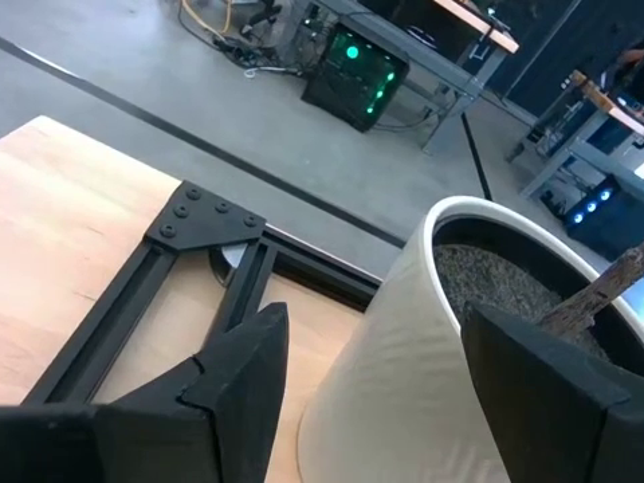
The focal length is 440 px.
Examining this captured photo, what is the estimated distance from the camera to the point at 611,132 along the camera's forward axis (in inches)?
117.84

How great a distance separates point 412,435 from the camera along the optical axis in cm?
14.1

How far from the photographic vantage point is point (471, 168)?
3.237 metres

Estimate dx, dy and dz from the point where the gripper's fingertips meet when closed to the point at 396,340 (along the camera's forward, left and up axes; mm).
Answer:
(35, -11, -13)

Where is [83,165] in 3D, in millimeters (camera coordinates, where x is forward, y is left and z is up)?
(285, 154, 49)

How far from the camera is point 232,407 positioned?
2.58 inches

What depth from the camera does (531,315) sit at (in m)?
0.193

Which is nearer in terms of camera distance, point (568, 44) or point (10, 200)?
point (10, 200)

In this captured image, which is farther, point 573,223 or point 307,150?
point 573,223

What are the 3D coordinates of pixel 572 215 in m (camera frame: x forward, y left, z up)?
(3.174, -1.873, 0.196)

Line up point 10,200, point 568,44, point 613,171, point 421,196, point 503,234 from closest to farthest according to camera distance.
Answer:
point 503,234, point 10,200, point 421,196, point 613,171, point 568,44

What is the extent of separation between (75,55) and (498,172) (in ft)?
9.565

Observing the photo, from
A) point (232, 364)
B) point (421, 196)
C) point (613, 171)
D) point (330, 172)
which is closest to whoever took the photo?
point (232, 364)

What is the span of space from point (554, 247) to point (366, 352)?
0.115 meters

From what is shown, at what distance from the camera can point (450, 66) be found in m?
2.616

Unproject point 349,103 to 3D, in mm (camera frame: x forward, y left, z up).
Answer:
(2736, -176, 865)

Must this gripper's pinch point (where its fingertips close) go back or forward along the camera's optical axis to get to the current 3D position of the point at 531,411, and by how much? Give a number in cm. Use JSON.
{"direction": "back", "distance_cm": 3.5}

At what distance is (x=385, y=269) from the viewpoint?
1881 mm

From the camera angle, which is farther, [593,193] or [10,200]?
[593,193]

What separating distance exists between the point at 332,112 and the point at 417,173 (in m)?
0.674

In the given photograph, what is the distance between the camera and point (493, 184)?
3.177 meters

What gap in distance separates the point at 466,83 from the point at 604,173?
4.123 feet

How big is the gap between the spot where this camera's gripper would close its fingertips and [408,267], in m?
0.043

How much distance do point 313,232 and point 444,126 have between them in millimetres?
1730

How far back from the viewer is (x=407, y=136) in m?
3.112

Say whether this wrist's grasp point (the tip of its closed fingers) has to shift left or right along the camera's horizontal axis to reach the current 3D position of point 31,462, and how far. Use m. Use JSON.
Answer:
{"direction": "left", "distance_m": 0.038}

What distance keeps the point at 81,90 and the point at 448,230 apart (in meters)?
1.995
